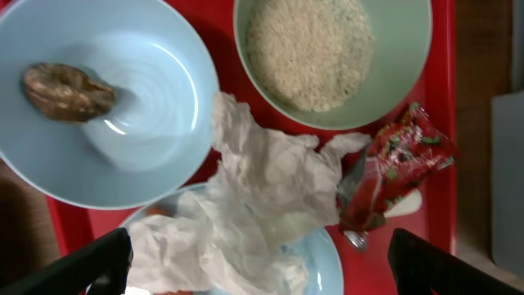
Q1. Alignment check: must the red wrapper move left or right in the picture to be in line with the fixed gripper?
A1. left

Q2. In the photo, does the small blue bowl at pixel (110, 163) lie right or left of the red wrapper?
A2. left

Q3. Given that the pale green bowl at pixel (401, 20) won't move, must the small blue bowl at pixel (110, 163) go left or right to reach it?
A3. right

